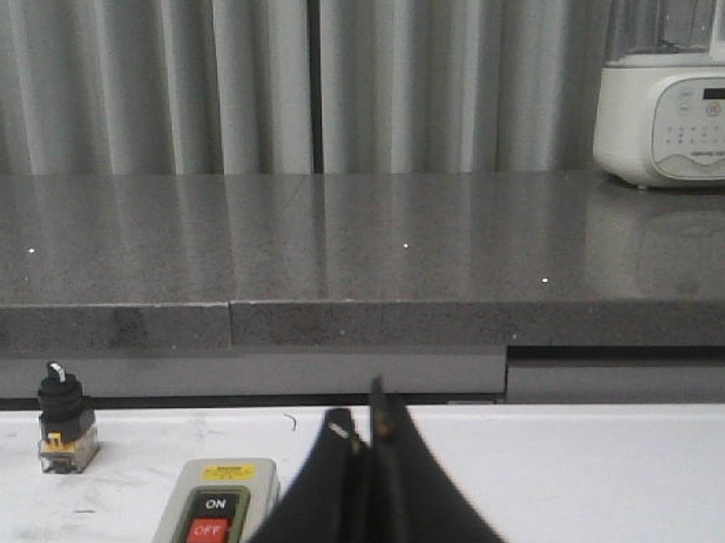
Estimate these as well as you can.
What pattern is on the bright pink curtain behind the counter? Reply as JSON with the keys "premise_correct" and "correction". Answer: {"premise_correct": false, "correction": "The curtain is plain grey, not bright pink."}
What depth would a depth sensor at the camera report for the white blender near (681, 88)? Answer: 85.4cm
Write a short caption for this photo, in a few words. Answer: Robot gripper facing a stone counter
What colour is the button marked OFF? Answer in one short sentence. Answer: The OFF button is red.
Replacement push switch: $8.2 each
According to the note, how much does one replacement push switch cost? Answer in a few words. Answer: $8.2 each
